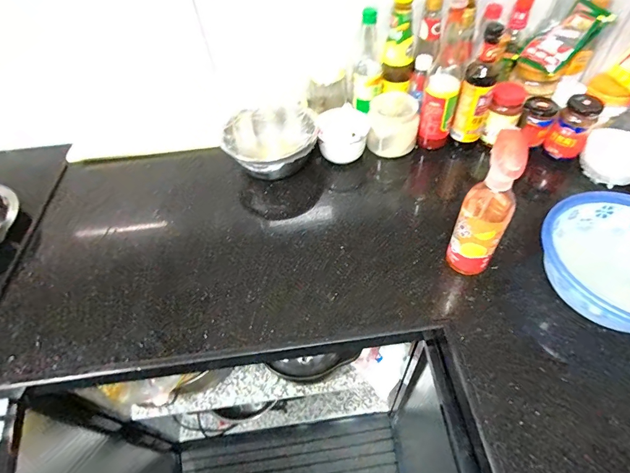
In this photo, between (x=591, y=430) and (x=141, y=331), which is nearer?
(x=591, y=430)

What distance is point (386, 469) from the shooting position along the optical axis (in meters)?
1.053

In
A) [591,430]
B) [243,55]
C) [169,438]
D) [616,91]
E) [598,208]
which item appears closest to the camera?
[591,430]

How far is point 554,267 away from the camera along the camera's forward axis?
530 millimetres

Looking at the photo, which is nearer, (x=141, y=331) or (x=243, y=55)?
(x=141, y=331)

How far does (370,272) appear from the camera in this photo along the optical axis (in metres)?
0.602

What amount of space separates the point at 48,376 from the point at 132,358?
0.386 ft

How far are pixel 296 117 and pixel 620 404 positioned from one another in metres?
0.713

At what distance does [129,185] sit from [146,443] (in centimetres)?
75.3

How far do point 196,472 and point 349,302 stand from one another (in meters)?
0.877

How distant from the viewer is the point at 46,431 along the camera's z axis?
0.769 meters

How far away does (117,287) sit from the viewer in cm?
63.4

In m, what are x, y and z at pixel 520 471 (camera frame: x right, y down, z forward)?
(0.250, 0.286, 0.425)

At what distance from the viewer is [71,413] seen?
0.780 meters

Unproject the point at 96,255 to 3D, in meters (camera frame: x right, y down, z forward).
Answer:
(-0.391, 0.033, 0.675)

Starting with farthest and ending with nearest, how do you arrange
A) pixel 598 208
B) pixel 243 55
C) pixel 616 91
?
pixel 243 55 > pixel 616 91 > pixel 598 208

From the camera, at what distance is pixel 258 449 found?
112.6cm

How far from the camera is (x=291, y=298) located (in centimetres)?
59.0

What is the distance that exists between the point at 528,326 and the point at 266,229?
474 millimetres

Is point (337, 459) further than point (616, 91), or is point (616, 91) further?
point (337, 459)

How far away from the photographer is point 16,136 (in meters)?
1.274

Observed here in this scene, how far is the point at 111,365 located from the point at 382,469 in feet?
2.853

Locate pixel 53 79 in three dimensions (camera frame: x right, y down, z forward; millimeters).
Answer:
(-746, -451, 1078)
